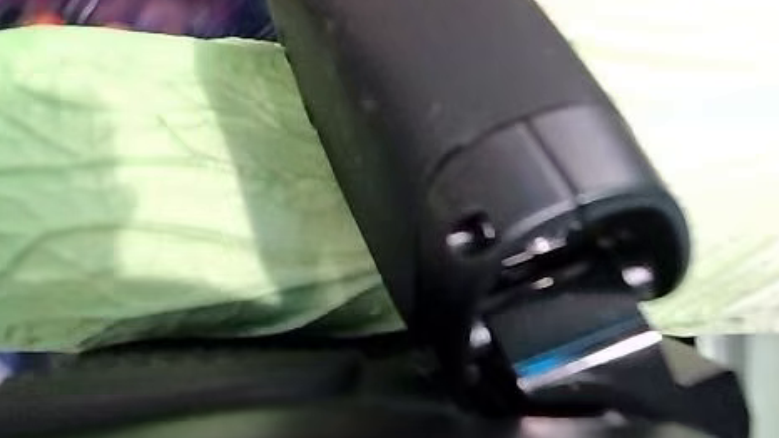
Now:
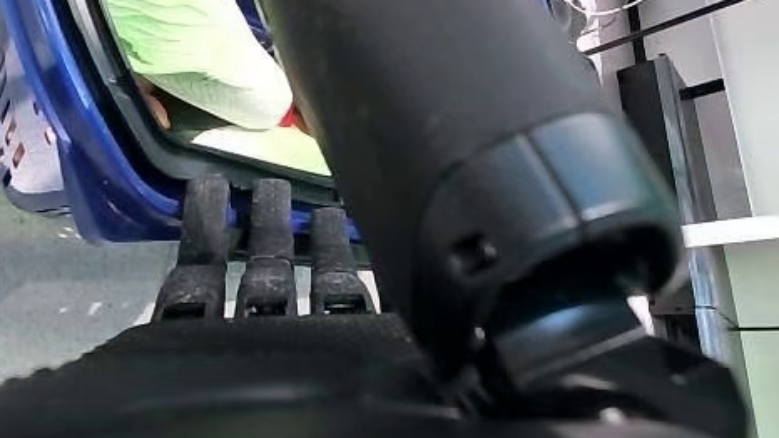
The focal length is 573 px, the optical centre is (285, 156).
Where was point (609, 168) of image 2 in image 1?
on the gripper
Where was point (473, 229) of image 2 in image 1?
on the gripper
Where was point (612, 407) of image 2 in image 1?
on the gripper
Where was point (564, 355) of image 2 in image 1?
on the gripper
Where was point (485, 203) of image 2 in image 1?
on the gripper
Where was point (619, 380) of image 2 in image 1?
on the gripper
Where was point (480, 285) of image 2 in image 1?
on the gripper
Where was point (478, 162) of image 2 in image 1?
on the gripper
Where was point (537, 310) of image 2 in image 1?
on the gripper
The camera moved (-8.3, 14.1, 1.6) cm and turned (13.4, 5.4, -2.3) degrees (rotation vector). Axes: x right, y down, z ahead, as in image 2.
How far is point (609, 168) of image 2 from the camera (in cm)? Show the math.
Same point in image 1: it moves with the camera, so can't triangulate
Depth ≈ 5.9 cm
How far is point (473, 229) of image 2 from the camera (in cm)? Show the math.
Same point in image 1: it moves with the camera, so can't triangulate
Depth ≈ 5.8 cm
